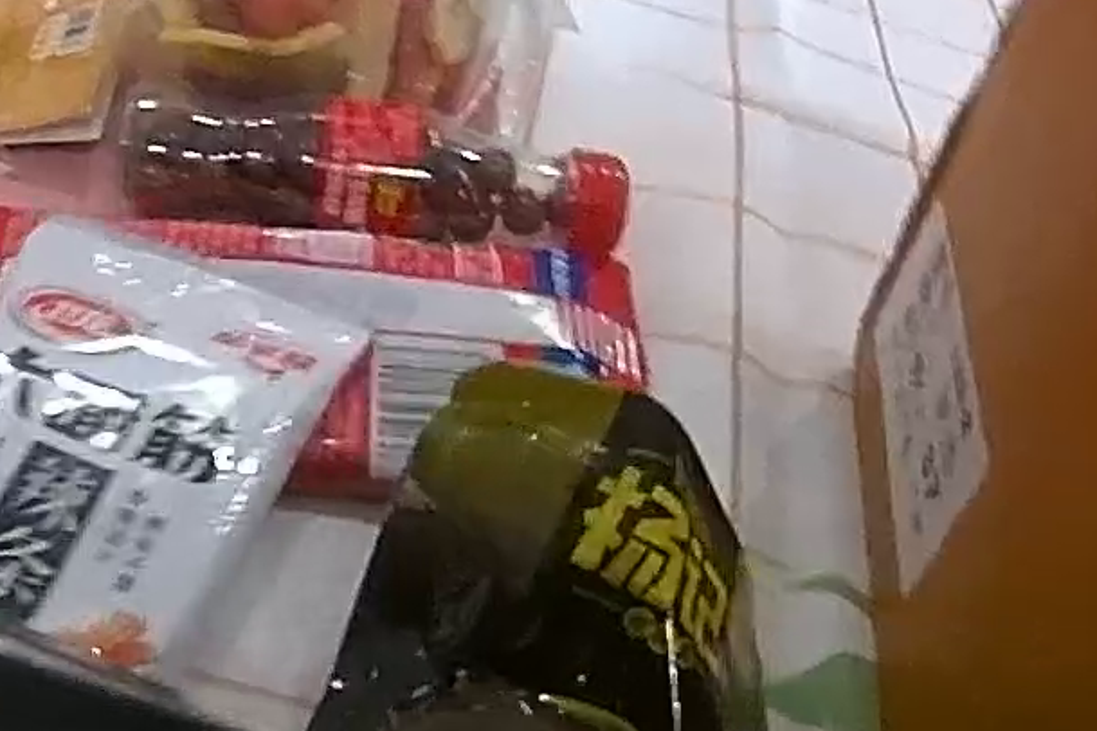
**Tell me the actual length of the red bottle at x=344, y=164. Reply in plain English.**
About 3.9 inches, I think.

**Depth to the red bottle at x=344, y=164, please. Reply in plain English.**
It's roughly 9.7 inches from the lens.

